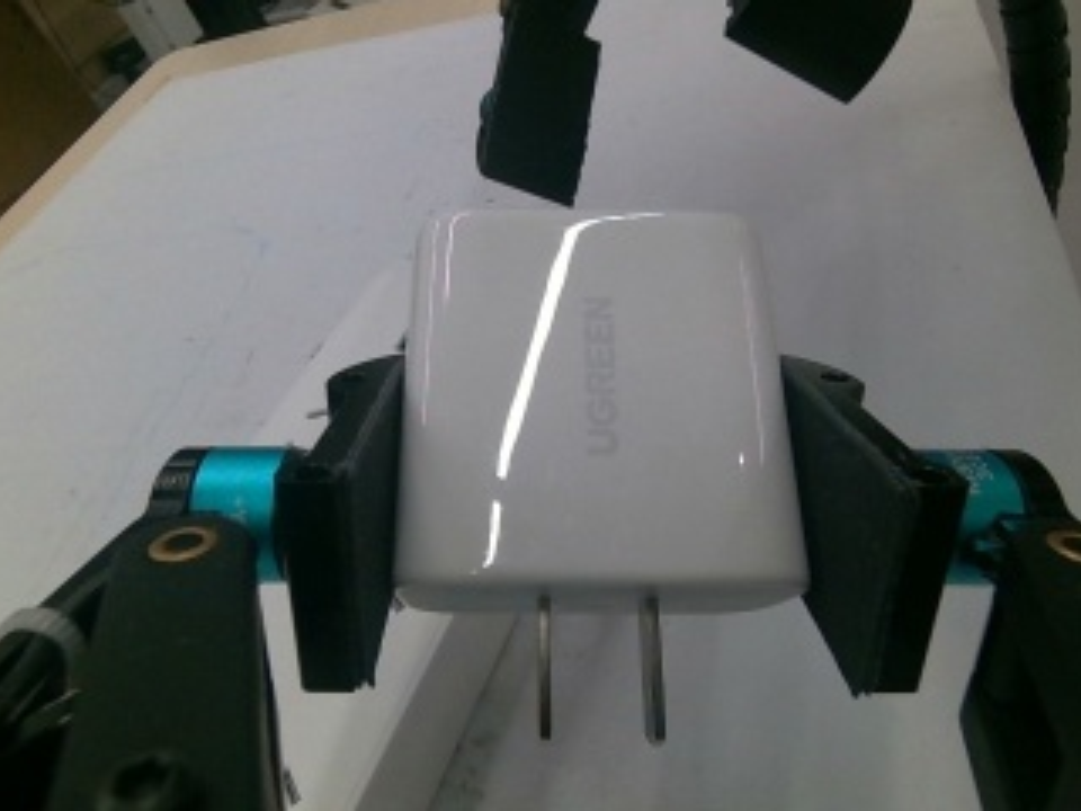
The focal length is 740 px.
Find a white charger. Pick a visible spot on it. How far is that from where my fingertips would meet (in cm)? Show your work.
Where the fingertips would meet: pixel (583, 454), depth ≈ 11.4 cm
White charger: pixel (602, 498), depth ≈ 7.6 cm
Ahead = object depth - fingertip depth = 7.6 - 11.4 = -3.8 cm
Right of the fingertips ≈ -0.1 cm
Down from the fingertips ≈ 0.2 cm
Distance = sqrt(ahead^2 + right^2 + down^2) = sqrt((-3.8)^2 + (-0.1)^2 + 0.2^2) = 3.8 cm
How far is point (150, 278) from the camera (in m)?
0.354
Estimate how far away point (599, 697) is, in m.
0.169
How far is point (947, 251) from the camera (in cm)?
22.6
